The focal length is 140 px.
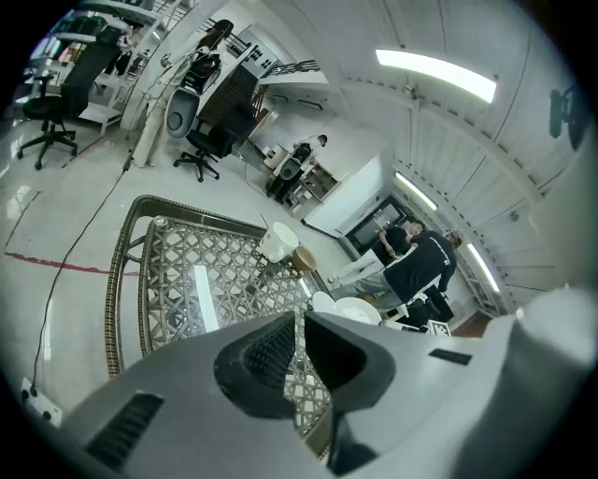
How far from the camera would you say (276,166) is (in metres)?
3.974

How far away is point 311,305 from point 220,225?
372 millimetres

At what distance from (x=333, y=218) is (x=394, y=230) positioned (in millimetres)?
2139

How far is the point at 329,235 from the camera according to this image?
468.5 cm

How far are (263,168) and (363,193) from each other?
9.303 feet

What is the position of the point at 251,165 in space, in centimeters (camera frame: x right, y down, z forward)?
(-92.5, -159.7, 264.5)

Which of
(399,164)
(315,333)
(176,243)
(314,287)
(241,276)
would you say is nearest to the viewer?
(315,333)

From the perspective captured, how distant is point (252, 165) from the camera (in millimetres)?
2807

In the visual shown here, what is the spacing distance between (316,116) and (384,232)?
4.305m

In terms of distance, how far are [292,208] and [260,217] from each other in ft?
4.237

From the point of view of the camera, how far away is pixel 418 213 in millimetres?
3519

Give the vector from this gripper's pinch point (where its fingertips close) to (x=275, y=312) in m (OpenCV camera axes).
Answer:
(-0.060, 0.118, 0.213)

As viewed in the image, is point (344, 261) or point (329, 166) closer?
point (329, 166)

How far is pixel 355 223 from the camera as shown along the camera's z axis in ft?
16.357

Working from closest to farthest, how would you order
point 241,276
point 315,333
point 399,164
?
point 315,333, point 241,276, point 399,164

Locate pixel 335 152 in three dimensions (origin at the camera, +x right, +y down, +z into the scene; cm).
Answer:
(98.2, -221.7, 310.2)

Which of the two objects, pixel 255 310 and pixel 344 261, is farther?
pixel 344 261

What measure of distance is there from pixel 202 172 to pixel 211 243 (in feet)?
5.776

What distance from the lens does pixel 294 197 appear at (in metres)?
3.418

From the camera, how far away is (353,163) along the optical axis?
2.828 meters

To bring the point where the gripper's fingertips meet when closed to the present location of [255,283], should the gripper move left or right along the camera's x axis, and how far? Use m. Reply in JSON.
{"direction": "left", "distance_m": 0.110}

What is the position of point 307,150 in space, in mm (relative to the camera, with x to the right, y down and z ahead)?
(217, -1743, 2394)

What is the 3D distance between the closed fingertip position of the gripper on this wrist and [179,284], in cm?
23.6

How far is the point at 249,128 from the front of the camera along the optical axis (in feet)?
5.115

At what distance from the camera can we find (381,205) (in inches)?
181.24

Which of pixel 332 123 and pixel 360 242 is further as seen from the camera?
pixel 360 242

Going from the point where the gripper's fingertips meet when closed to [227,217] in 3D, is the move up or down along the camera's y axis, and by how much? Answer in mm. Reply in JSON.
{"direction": "up", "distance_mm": 129}
